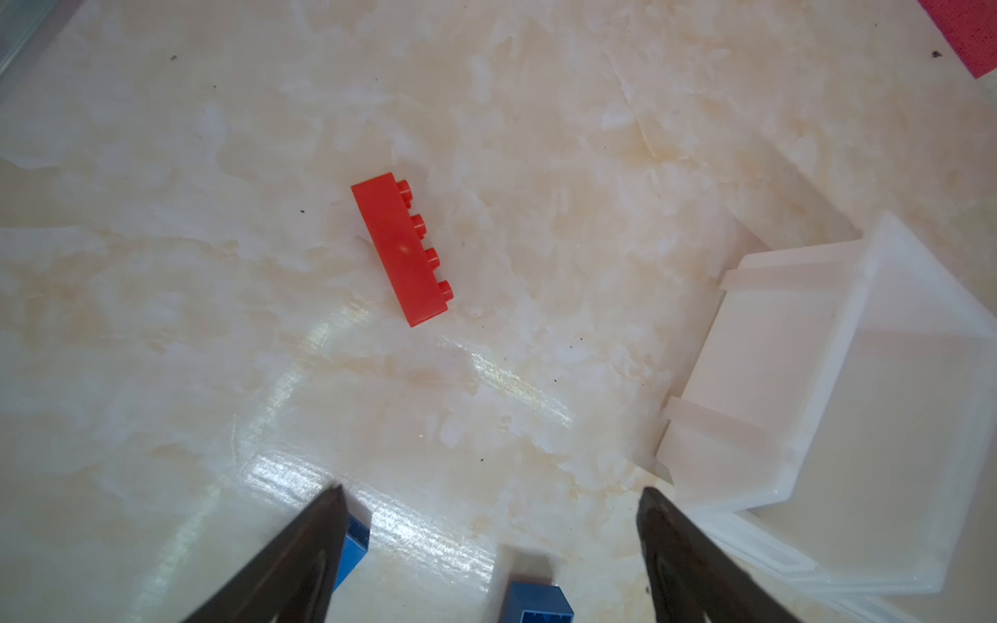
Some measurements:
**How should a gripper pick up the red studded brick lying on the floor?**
Line the fingers up across its narrow width and close them gently near the middle of the brick.

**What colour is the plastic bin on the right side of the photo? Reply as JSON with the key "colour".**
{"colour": "white"}

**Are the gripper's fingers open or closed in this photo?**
They are open.

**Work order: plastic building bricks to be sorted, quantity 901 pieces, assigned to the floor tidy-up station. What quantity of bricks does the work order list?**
901 pieces

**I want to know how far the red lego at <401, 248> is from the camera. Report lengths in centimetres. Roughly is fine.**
16 centimeters

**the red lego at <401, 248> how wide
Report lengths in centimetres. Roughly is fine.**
2 centimeters

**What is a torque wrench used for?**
It is used to tighten a bolt or nut to a specific torque.

